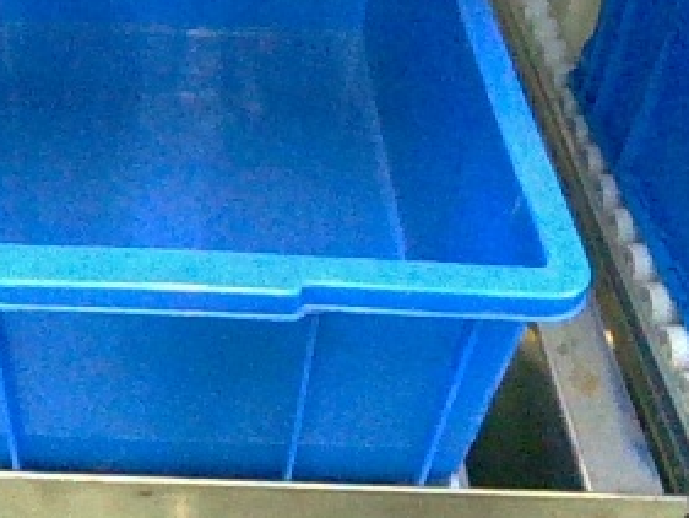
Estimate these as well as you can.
[request] How much larger is the depth of the surface at (158, 123) than that of the surface at (165, 470)? Round it.
[reply] It's 10 inches deeper.
[request] How much larger is the depth of the surface at (319, 18) than that of the surface at (481, 354)? Round it.
[reply] It's 17 inches deeper.
[request] How much larger is the depth of the surface at (199, 15) than that of the surface at (6, 101)? Round it.
[reply] It's 4 inches deeper.
[request] Where along the depth axis is the surface at (153, 62), counting from the camera? Round it.
[reply] It's 31 inches away.
